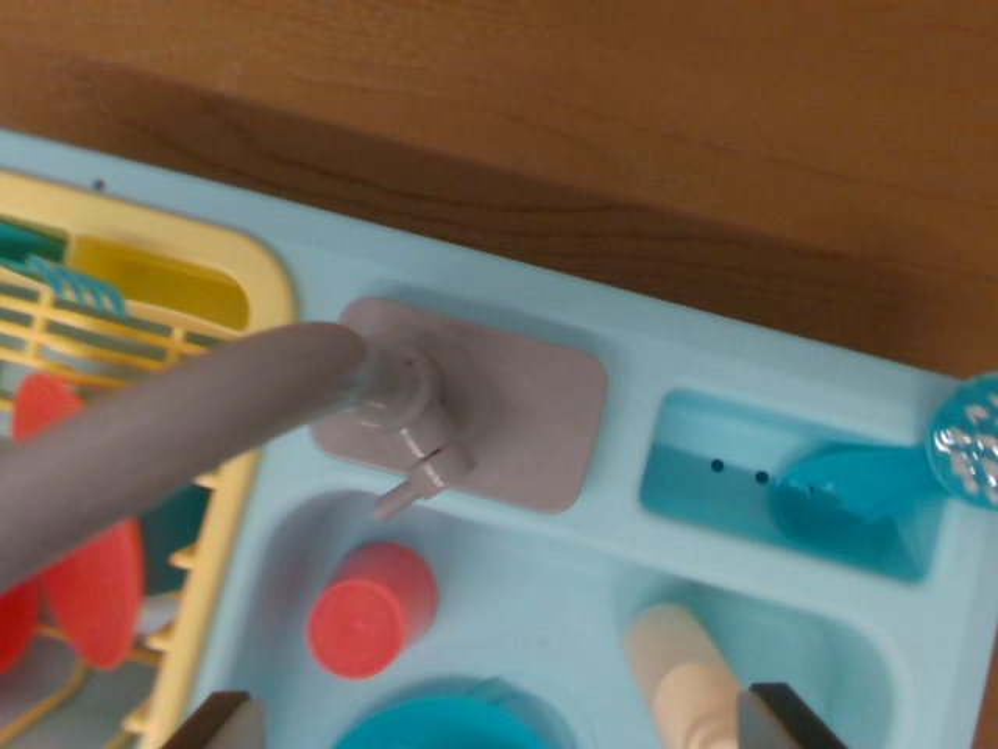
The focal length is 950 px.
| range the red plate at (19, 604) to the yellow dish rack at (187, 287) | 12.5 centimetres. |
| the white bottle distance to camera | 27.2 centimetres. |
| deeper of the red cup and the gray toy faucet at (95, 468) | The red cup. |
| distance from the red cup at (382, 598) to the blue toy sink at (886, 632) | 15.6 centimetres. |
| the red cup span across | 3.2 centimetres. |
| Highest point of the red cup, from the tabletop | 9.7 centimetres. |
